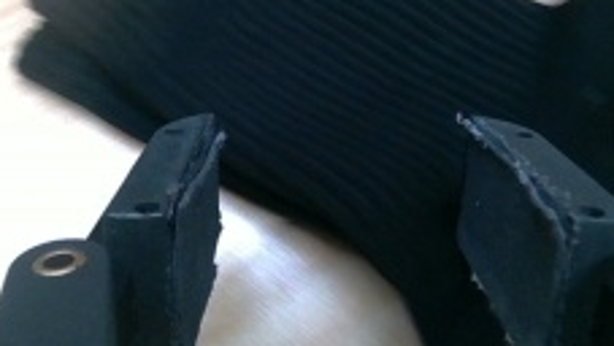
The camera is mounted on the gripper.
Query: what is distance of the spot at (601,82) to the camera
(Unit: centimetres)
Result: 11.0 cm
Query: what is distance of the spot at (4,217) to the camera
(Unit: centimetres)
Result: 12.0 cm
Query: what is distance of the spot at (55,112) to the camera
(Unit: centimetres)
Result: 13.2 cm
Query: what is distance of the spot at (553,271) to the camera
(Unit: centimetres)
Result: 7.4 cm
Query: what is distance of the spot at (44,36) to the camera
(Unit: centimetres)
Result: 14.1 cm
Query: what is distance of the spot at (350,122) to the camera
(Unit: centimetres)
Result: 12.1 cm
